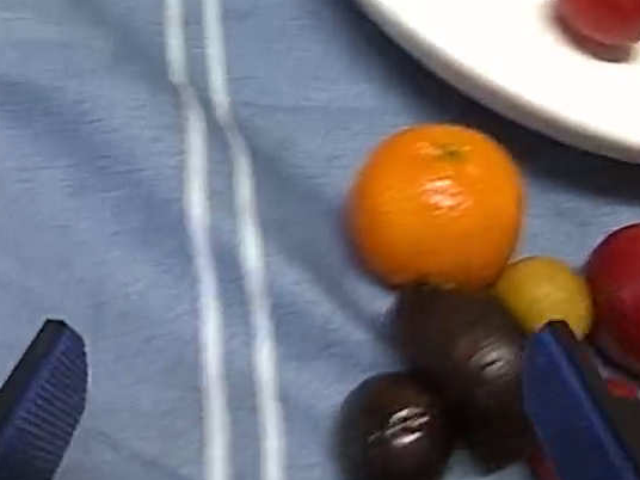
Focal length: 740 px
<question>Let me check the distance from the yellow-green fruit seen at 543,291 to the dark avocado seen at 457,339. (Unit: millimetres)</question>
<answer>39 millimeters</answer>
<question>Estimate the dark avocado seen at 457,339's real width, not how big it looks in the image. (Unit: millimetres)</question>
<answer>22 millimeters</answer>
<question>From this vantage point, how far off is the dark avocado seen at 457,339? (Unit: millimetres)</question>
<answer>148 millimeters</answer>
